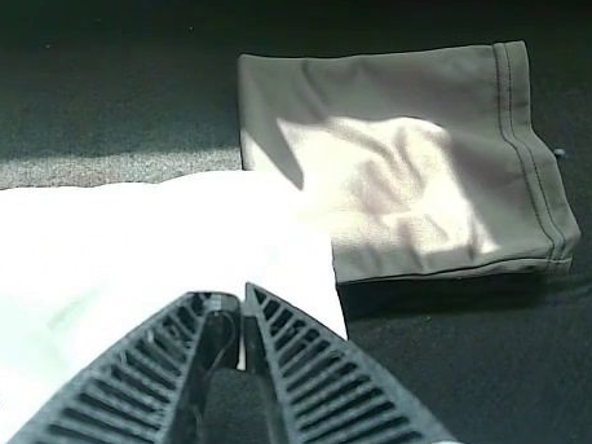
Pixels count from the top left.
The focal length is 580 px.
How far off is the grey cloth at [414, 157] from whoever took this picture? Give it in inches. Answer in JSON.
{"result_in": 13.3}
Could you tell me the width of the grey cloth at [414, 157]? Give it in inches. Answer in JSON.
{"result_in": 6.2}
